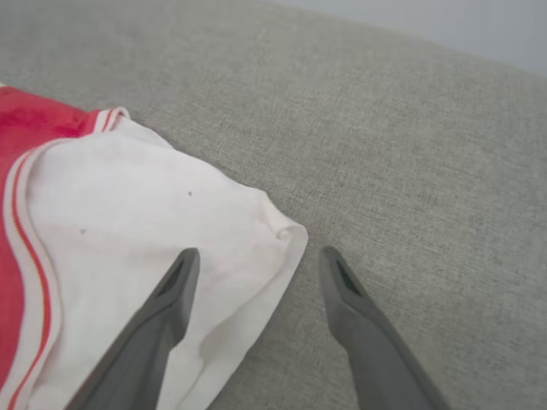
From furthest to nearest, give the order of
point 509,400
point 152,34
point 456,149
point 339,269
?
point 152,34 → point 456,149 → point 509,400 → point 339,269

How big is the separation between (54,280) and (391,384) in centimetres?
12.0

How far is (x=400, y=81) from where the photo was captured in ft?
0.606

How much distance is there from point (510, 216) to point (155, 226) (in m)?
0.164

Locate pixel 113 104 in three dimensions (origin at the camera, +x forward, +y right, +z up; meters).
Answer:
(0.173, -0.098, 0.062)

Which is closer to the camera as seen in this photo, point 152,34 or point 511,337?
point 511,337

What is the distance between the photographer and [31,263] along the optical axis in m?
0.110

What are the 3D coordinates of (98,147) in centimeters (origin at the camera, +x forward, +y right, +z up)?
(12.3, -7.6, 2.5)

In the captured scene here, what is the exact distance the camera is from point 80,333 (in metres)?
0.104

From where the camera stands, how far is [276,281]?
0.125 meters

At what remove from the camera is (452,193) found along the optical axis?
0.151 metres

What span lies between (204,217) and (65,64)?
0.547 feet

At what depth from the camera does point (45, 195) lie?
0.381 ft

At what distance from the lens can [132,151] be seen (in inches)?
4.88

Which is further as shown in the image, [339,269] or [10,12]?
[10,12]

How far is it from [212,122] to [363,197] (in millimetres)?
92

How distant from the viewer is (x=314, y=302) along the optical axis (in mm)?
129
